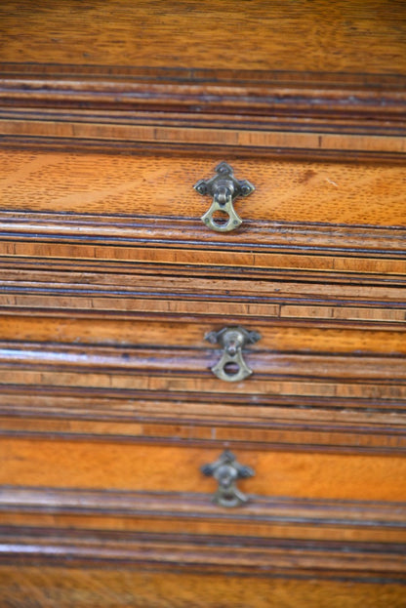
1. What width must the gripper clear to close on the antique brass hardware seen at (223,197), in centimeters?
about 4.2 cm
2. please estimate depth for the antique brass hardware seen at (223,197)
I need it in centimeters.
about 72.1 cm
